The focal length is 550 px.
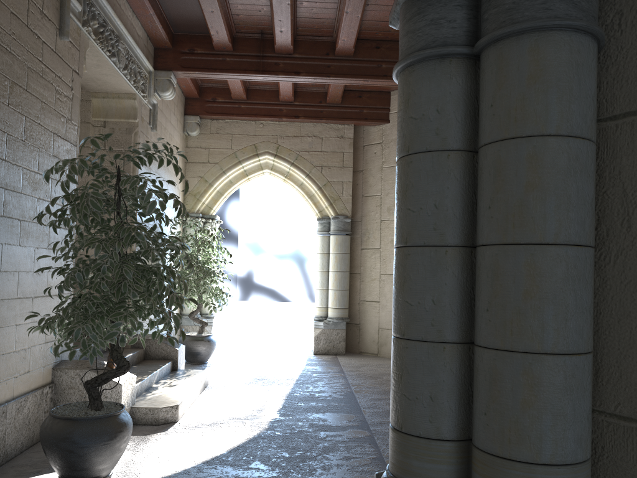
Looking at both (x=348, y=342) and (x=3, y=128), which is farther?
(x=348, y=342)

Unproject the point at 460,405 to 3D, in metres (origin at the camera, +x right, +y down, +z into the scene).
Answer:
(0.34, 0.34, 1.32)

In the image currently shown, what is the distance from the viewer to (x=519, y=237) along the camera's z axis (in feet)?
3.90

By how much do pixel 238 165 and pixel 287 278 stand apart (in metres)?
2.44

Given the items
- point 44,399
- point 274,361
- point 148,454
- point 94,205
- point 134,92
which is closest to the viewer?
point 94,205

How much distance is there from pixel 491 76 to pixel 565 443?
2.69ft

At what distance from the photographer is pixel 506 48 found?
1223 mm

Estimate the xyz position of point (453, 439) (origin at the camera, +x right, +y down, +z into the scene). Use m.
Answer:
(0.32, 0.42, 1.31)

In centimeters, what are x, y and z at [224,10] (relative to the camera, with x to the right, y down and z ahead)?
(-80, -215, 468)

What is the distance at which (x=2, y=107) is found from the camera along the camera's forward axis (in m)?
2.67

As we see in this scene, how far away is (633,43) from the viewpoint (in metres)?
1.24

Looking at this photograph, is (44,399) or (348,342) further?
(348,342)

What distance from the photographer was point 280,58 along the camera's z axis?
17.7ft

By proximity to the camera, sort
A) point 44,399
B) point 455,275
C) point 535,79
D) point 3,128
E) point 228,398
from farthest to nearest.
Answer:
point 228,398
point 44,399
point 3,128
point 455,275
point 535,79

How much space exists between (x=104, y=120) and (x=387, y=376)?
3.58m

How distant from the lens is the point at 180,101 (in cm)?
660

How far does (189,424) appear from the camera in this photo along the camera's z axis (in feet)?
11.7

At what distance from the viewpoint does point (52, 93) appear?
3197 millimetres

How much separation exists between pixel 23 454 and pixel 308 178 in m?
4.83

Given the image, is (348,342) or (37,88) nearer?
(37,88)

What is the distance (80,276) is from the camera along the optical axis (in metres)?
2.42

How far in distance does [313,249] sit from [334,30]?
163 inches

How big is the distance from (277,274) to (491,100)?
767 cm
